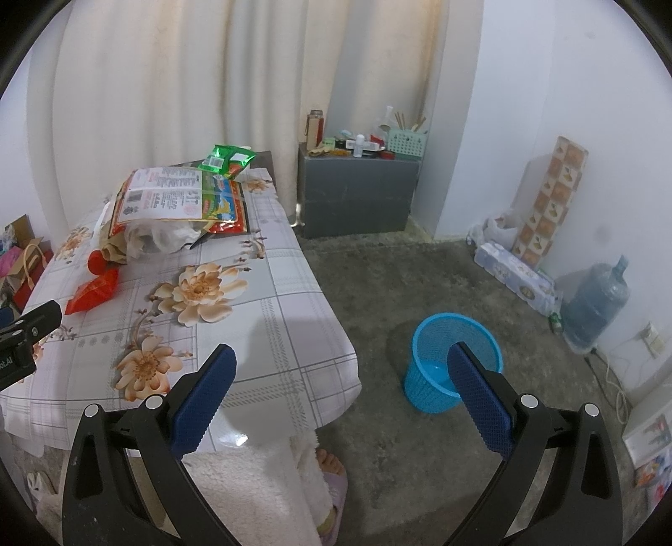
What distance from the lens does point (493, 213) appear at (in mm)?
1371

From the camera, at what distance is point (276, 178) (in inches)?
45.37

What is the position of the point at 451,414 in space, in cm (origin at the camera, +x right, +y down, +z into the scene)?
(33.3, 41.9, 66.1)

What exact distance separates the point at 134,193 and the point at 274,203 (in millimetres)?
281

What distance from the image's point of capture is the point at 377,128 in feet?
3.750

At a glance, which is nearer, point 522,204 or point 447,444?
point 447,444

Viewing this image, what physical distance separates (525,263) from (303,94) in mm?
1444

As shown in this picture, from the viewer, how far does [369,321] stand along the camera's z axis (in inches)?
36.34

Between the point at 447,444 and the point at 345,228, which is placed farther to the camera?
the point at 345,228

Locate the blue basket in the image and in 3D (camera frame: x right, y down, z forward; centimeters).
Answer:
(432,350), at (28.0, 22.7, 74.7)

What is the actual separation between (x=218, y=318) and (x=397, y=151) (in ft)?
3.831

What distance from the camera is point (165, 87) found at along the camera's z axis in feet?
2.154

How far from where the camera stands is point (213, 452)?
0.171 m

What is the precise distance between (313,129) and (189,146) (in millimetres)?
583

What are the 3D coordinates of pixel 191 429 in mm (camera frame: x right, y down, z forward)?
(-49, 50, 63)

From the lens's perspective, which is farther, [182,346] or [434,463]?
[434,463]

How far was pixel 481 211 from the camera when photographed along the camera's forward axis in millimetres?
1334

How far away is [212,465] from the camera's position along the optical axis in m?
0.164
